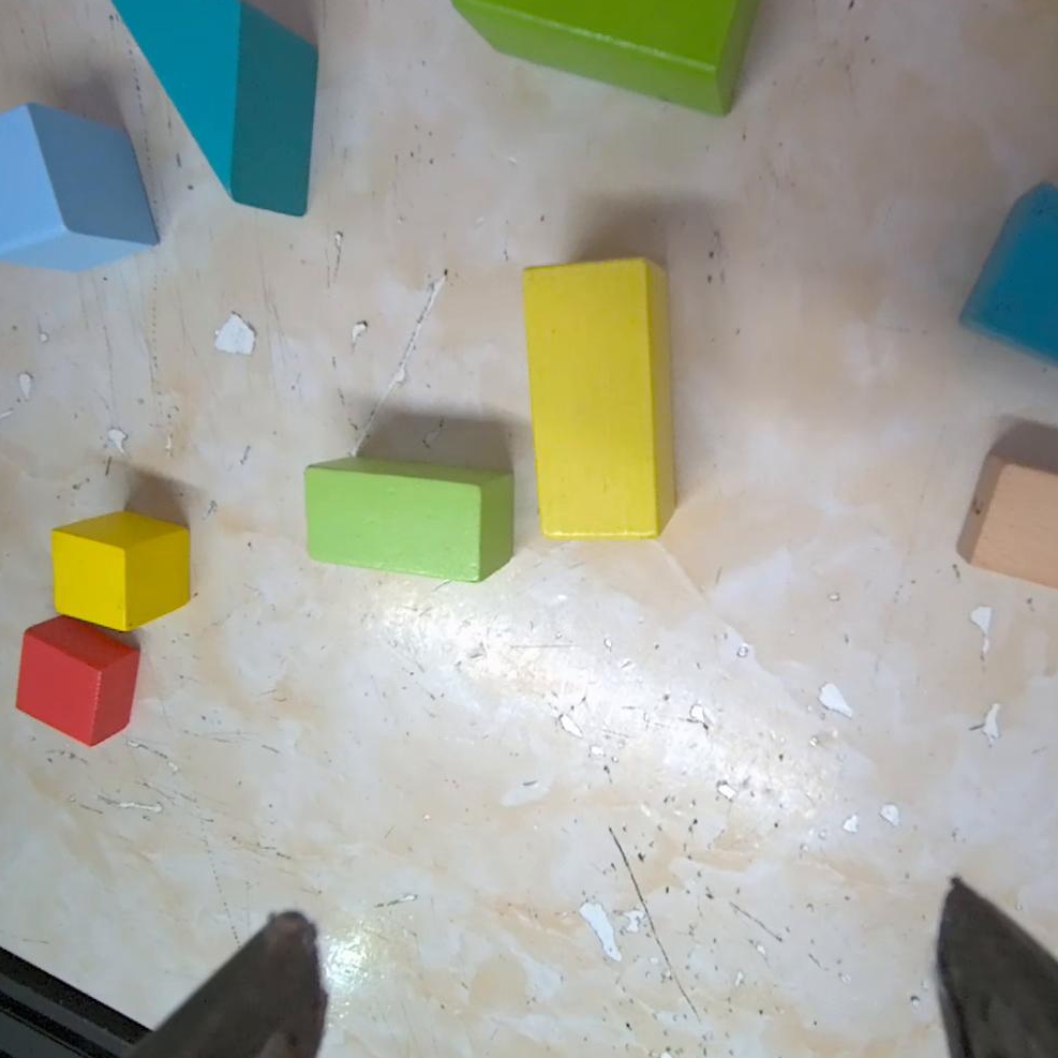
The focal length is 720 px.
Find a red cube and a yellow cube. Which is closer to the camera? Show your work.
Red cube: pixel (78, 669), depth: about 23.3 cm
Yellow cube: pixel (593, 307), depth: about 16.2 cm
Depths: 16.2 < 23.3
Closer to the camera: yellow cube
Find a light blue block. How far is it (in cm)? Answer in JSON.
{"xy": [49, 187], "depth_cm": 18.2}
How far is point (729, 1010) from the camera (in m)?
0.230
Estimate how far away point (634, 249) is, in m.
0.186
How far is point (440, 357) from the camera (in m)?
0.203
